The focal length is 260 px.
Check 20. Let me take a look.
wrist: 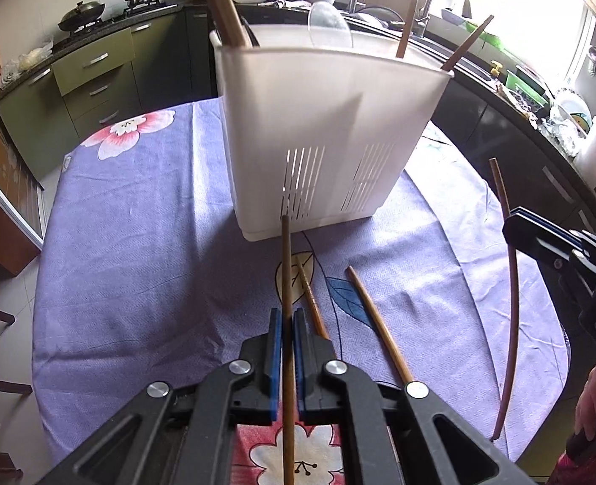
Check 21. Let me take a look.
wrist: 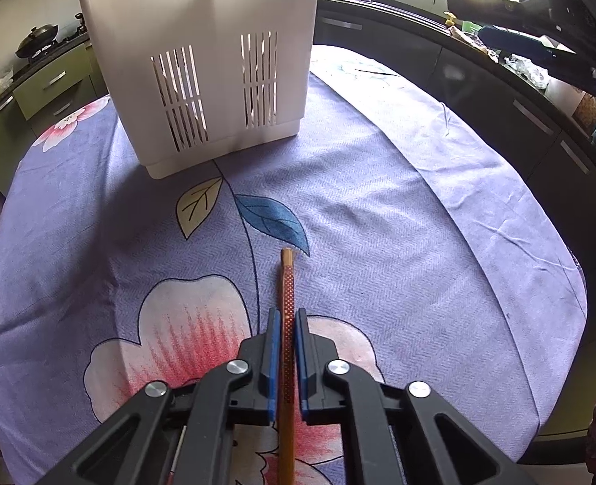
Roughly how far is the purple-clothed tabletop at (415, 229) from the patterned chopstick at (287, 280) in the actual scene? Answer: 9.7 centimeters.
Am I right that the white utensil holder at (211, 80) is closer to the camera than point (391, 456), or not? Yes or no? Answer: No.
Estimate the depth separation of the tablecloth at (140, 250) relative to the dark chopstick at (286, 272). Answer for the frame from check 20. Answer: 6.0 centimeters.
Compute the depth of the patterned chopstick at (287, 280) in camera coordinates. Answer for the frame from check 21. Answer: 13.6 centimeters.
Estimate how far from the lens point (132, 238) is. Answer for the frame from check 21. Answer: 14.7 centimeters.
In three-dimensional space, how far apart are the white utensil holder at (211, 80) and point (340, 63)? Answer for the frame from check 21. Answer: 29.3 centimeters.
